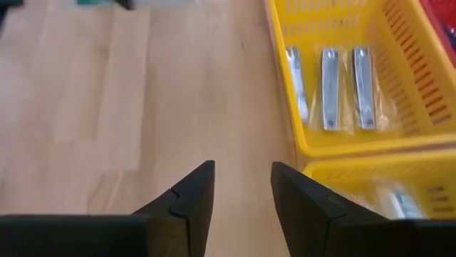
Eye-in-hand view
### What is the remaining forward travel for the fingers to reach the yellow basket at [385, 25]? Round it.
13cm

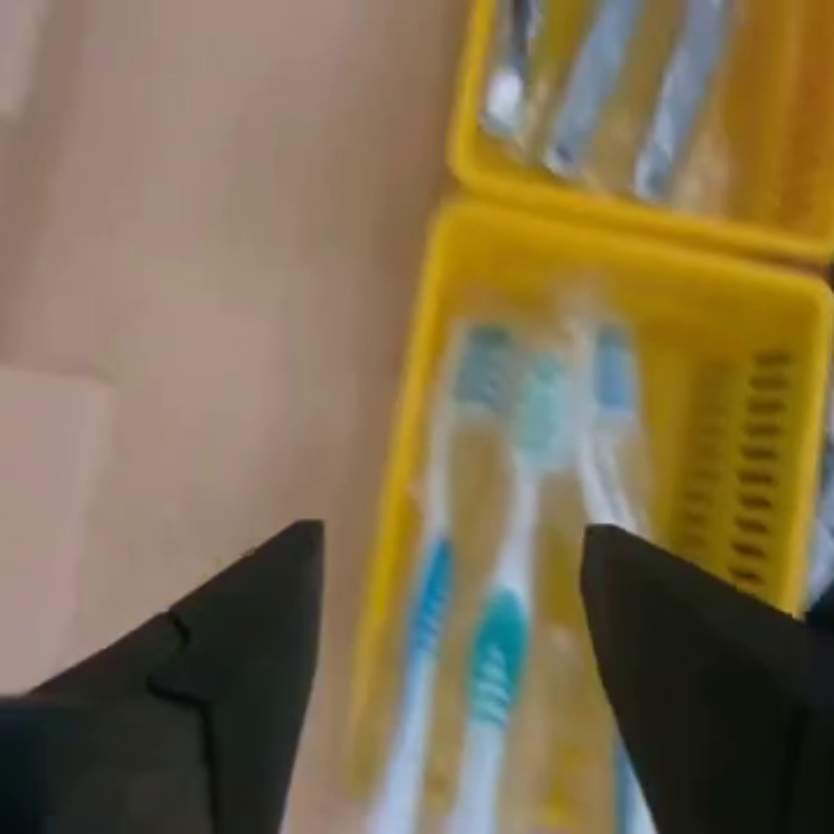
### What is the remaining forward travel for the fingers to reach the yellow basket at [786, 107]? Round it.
16cm

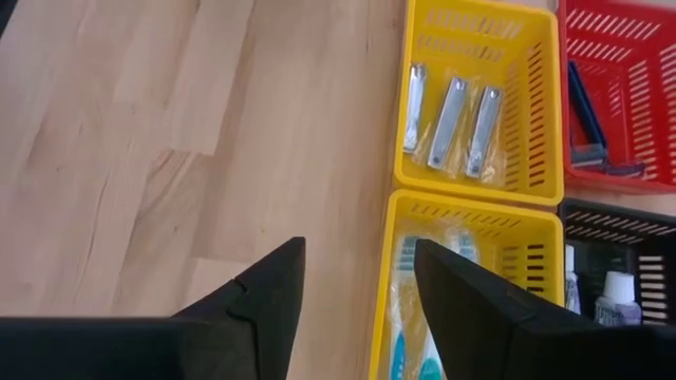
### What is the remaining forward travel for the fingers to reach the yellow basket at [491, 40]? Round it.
21cm

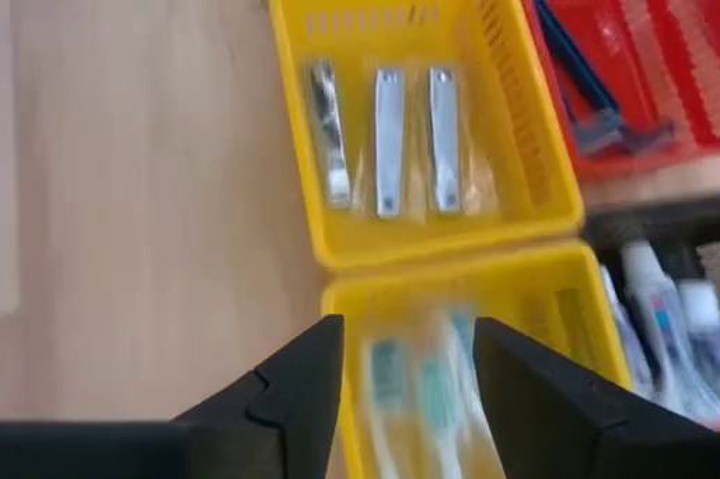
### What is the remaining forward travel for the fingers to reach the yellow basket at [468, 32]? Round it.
18cm

